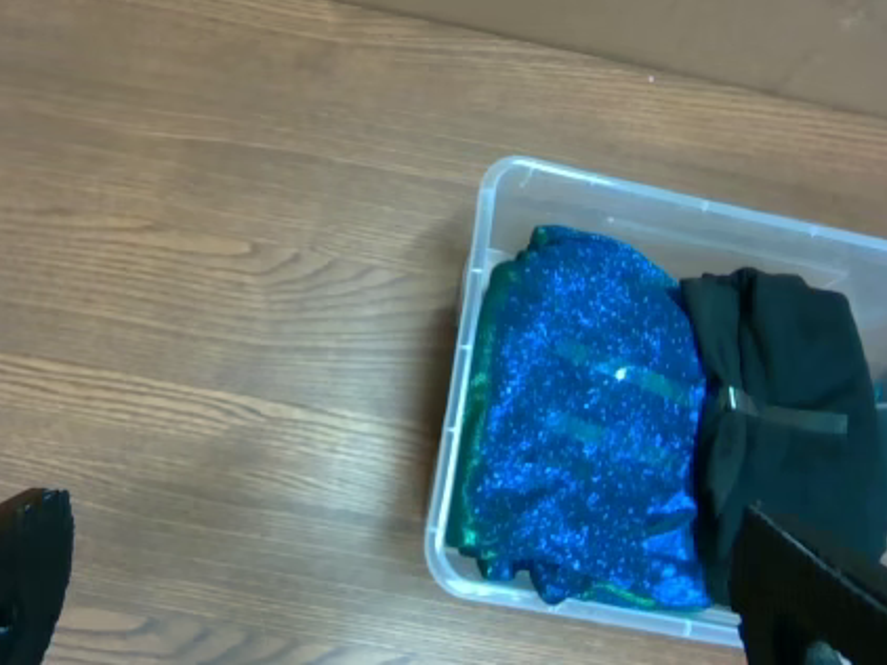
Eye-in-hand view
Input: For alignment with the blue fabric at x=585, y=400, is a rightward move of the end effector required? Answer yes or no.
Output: Yes
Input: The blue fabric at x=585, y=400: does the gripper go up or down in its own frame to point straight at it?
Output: Down
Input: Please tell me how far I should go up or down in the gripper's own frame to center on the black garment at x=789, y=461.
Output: Down by 20.9 cm
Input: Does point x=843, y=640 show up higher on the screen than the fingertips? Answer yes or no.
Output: No
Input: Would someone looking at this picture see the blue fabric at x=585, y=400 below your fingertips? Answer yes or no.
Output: No
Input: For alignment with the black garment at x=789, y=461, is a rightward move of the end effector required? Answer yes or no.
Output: Yes
